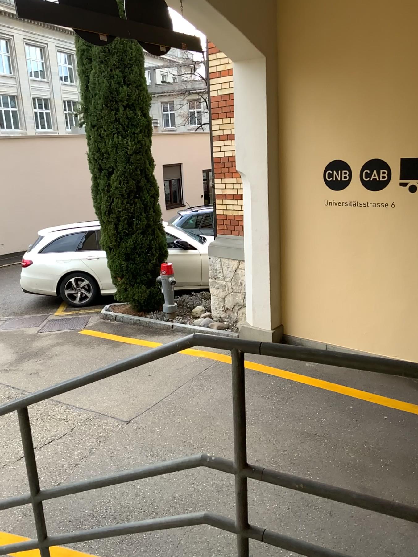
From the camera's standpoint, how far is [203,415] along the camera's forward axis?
4.57 m

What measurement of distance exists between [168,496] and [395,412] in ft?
7.32

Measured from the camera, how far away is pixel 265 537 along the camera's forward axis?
1647 mm

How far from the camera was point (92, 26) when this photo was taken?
367 centimetres

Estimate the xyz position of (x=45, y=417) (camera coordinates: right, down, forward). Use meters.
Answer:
(-1.60, 1.37, 4.85)

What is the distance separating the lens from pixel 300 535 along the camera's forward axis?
10.3ft

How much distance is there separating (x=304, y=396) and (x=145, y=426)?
159cm

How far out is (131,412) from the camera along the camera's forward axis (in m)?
4.77

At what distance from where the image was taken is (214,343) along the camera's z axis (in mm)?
1589

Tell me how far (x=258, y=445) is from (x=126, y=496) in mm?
1155

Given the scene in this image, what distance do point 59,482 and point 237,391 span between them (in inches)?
113

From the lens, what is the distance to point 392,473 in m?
3.73

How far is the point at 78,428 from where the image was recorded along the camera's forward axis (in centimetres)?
455

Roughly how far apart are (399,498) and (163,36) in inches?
163

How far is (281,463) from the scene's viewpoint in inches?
153

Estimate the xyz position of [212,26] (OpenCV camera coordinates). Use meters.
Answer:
(0.03, -2.40, 4.62)

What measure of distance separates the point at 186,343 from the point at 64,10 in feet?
9.60

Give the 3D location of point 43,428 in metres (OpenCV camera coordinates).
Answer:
(-1.54, 1.41, 4.61)
